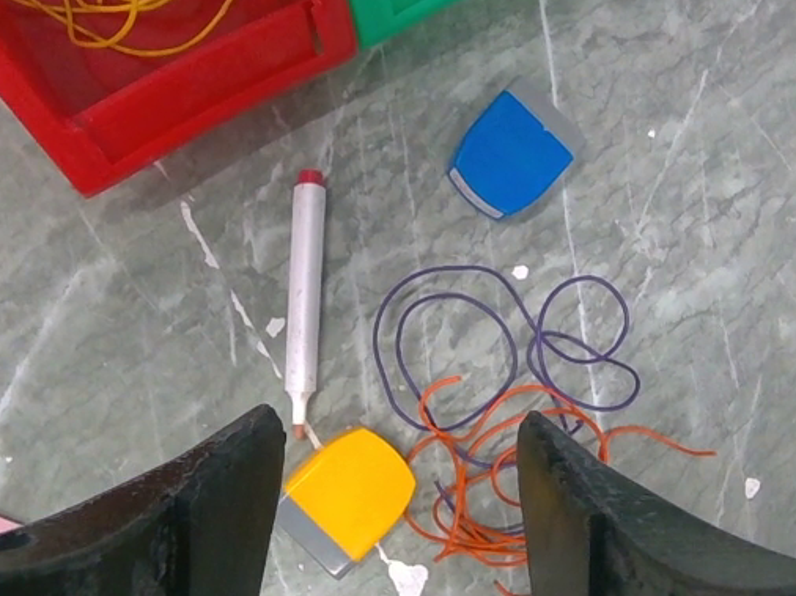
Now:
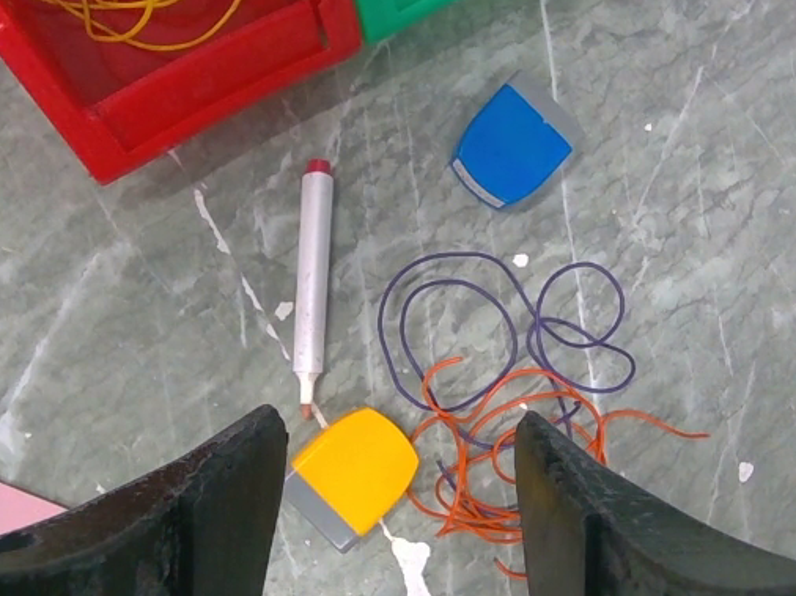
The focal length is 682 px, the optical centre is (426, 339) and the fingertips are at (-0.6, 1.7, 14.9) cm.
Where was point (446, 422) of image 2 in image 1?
[444, 441]
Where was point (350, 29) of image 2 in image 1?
[344, 33]
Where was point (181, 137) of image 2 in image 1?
[168, 148]
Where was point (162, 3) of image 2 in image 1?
[148, 7]
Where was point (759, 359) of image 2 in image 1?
[765, 372]
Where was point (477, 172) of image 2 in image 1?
[475, 181]
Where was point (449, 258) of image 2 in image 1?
[446, 272]
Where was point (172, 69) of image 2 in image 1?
[158, 76]
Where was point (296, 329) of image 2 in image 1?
[288, 347]
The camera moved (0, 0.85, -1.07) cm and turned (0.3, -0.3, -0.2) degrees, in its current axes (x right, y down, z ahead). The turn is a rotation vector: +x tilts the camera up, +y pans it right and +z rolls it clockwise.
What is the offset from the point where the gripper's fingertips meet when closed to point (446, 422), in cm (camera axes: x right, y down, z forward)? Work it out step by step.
Match in image 1: (444, 441)
Lens distortion: small
With the camera's turn undone = (444, 441) rotated by (-0.3, 0.3, 0.2) degrees = (447, 445)
Disparity in y = 445 - 422 = 23 px
Pixels from centre = 445 - 339 = 106 px
Depth = (focal length * move down - pixels from centre * move ahead) / disparity = (682 * 0.85 - 106 * (-1.07)) / 23 = (579.7 - (-113.42)) / 23 = 693.12 / 23 = 30.1 cm
Right of the camera = (x - centre x) * depth / focal length = (446 - 426) * 30.1 / 682 = 0.9 cm
Down from the camera = (y - centre y) * depth / focal length = (422 - 339) * 30.1 / 682 = 3.7 cm
From the fingertips = (right, down, depth) - fingertips = (0.9, 3.7, 30.1) - (-0.6, 1.7, 14.9) = (1.5, 2.0, 15.2) cm
Would closing now pinch that exact spot? no
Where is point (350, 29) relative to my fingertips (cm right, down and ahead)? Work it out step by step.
Match in image 1: (344, 33)
Lens distortion: small
With the camera's turn undone = (344, 33) rotated by (-0.3, 0.3, 0.2) degrees = (349, 37)
Disparity in y = 37 - 29 = 8 px, too small to triangulate
Depth: about 27.0 cm
Right of the camera = (x - centre x) * depth / focal length = (350 - 426) * 27.0 / 682 = -3.0 cm
Down from the camera = (y - centre y) * depth / focal length = (29 - 339) * 27.0 / 682 = -12.3 cm
From the fingertips = (right, down, depth) - fingertips = (-3.0, -12.3, 27.0) - (-0.6, 1.7, 14.9) = (-2.4, -14.0, 12.1) cm
Would closing now pinch that exact spot? no
